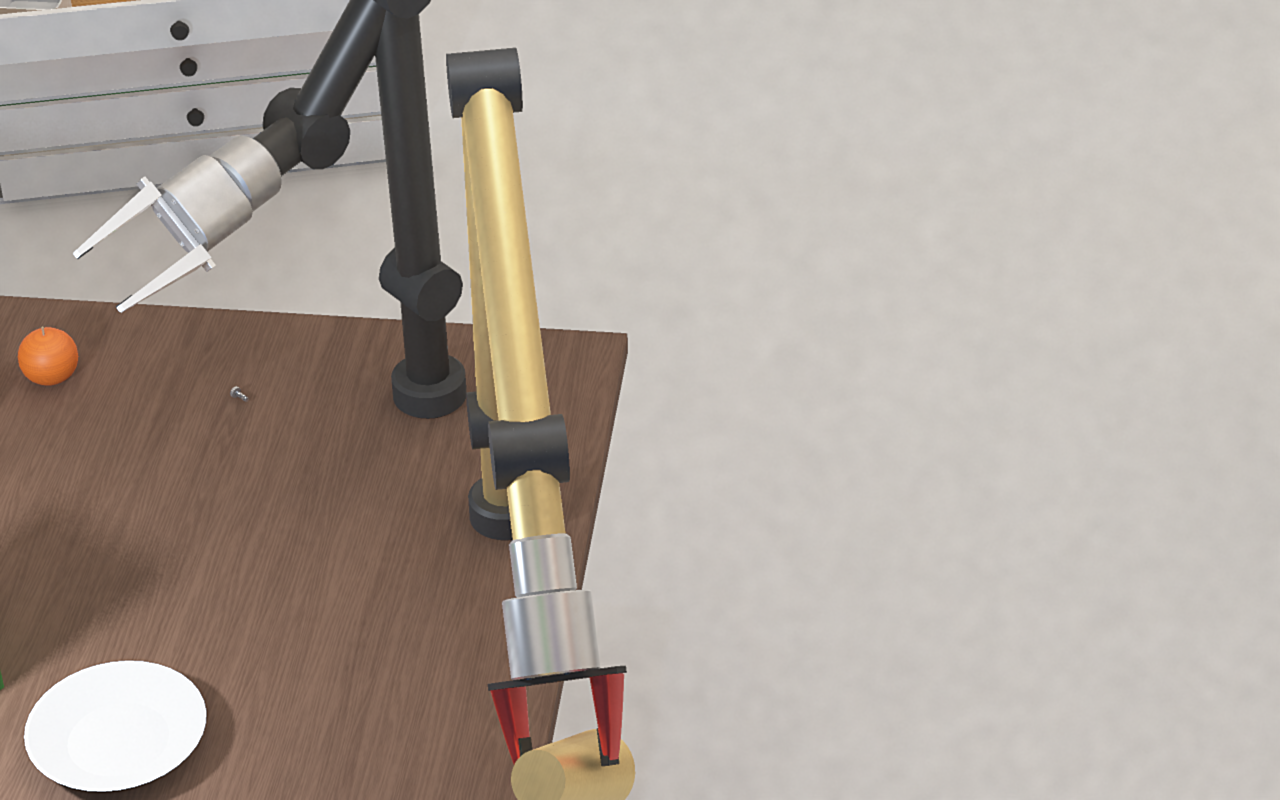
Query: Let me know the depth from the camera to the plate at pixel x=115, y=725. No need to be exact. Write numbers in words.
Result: Two hundred forty-six centimetres.
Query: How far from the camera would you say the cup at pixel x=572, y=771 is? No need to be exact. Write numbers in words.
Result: Two hundred nine centimetres.
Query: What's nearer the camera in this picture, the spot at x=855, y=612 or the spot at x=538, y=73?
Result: The spot at x=855, y=612.
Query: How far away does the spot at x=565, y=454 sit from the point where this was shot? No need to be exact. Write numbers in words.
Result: Two hundred fifteen centimetres.
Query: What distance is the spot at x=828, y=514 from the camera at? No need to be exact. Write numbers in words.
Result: Three hundred sixty-four centimetres.
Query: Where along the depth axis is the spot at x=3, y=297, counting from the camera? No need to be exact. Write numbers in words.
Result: Two hundred ninety-eight centimetres.
